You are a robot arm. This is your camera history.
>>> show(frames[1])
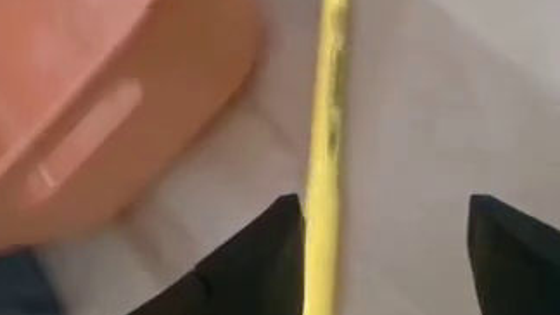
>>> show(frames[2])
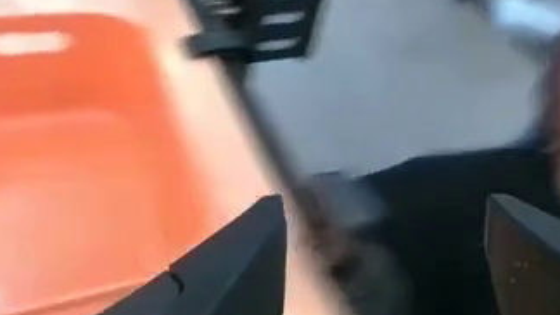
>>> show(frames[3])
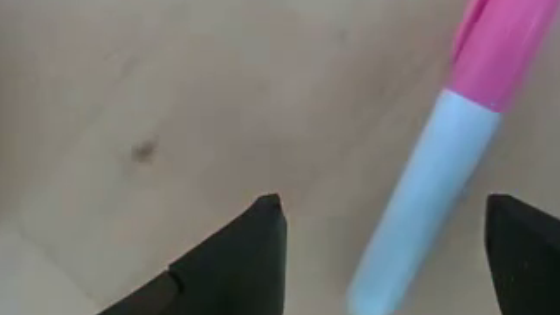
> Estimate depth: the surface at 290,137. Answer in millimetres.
Approximately 120 mm
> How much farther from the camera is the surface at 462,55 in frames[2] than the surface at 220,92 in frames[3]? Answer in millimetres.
1922 mm
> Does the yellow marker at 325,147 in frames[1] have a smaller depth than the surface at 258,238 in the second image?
No
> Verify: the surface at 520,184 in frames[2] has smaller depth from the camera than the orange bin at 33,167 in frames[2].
No
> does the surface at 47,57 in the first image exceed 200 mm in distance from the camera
Yes
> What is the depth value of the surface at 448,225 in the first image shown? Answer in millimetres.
Approximately 170 mm
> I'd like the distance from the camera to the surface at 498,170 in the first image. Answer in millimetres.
Approximately 166 mm
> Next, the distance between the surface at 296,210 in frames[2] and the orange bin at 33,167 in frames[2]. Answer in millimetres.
Approximately 174 mm
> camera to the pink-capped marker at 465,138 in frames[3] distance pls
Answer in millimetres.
Approximately 103 mm
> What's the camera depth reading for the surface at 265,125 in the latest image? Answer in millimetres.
Approximately 121 mm
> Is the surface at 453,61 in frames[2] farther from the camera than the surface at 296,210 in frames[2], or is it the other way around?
The surface at 453,61 in frames[2]
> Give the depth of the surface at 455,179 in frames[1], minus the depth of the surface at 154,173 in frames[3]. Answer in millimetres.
43 mm
